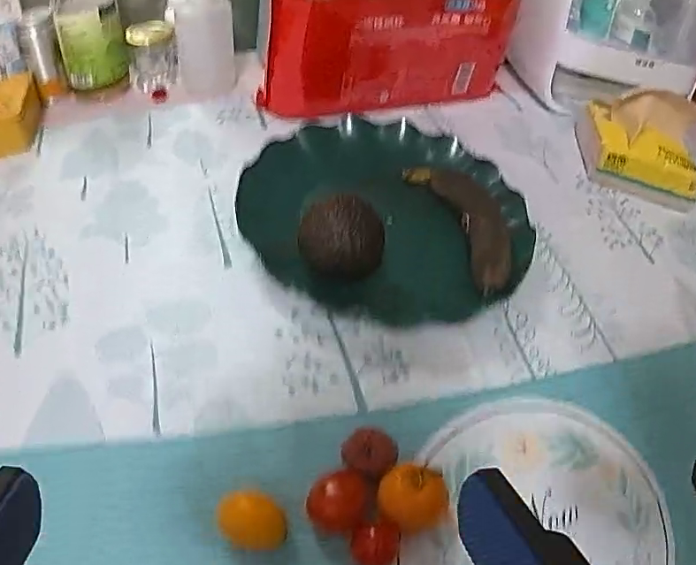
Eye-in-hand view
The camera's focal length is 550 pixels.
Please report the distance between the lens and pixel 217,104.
54.8 cm
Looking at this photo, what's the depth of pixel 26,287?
36.1 cm
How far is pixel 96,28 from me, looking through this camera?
47.7 cm
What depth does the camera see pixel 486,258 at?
38.2 cm
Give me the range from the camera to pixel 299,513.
28.2 cm
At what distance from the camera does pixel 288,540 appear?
27.0 cm
